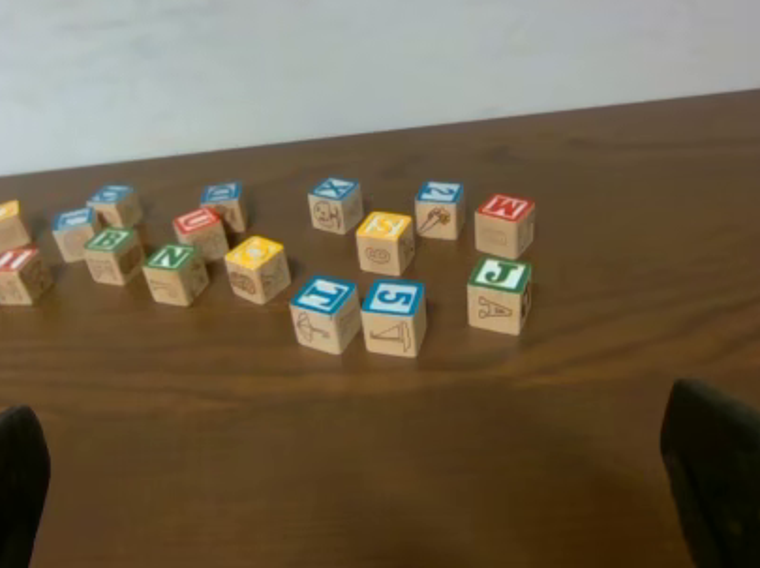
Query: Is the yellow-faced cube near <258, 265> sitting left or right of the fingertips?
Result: Left.
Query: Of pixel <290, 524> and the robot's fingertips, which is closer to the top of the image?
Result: The robot's fingertips.
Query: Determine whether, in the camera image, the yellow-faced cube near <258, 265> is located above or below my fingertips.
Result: Above.
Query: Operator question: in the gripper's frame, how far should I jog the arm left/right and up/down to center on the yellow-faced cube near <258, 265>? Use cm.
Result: Left 5.2 cm, down 11.1 cm.
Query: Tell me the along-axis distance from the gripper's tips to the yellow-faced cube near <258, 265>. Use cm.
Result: About 26.9 cm.
